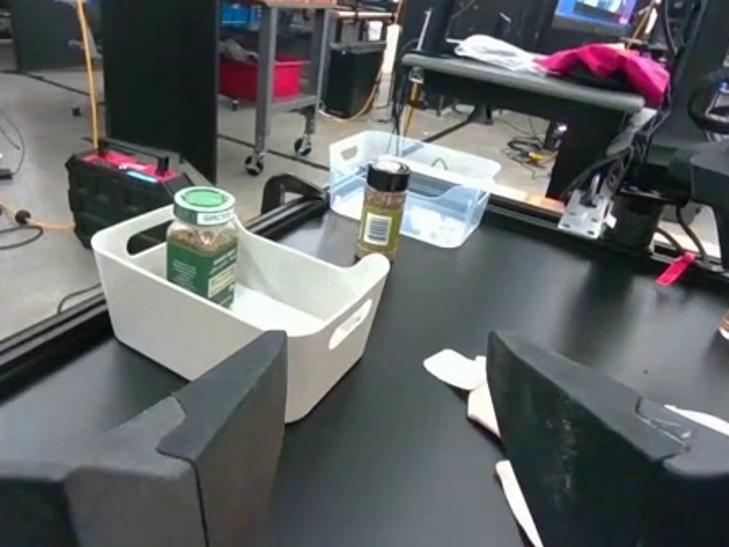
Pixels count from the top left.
(1) After a quarter turn to the left, which edge would the green-lidded jar @ x=204, y=241 be closer to, the top or bottom? Answer in JSON.
Solution: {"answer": "bottom"}
(2) From the viewpoint of someone standing in front of the camera but facing away from the lens, on which side, right or left, does the dark-lidded jar @ x=383, y=205 sit relative to the green-lidded jar @ x=204, y=241? Answer in JSON.
Solution: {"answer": "right"}
